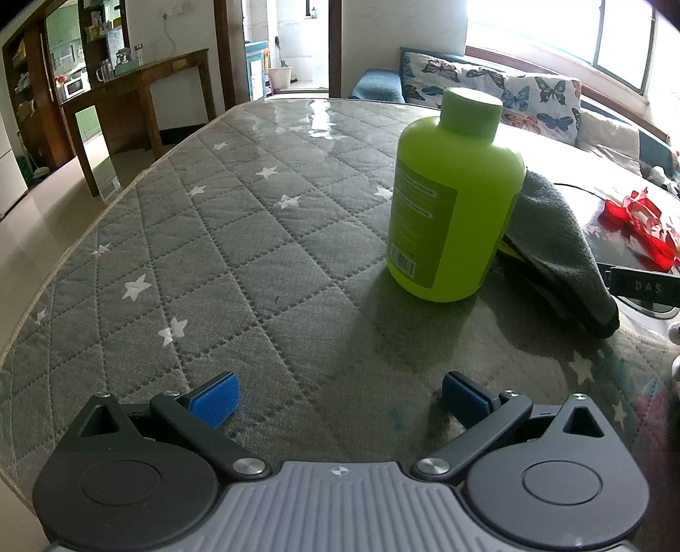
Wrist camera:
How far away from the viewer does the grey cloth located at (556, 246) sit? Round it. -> about 17 cm
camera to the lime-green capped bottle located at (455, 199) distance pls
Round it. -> about 13 cm
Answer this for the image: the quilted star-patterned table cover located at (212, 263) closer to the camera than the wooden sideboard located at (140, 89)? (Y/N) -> Y
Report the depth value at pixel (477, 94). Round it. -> about 11 cm
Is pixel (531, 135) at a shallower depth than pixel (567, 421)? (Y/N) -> N
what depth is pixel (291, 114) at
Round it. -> about 44 cm
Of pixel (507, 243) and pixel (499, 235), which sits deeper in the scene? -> pixel (507, 243)
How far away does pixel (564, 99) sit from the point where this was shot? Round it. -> about 119 cm
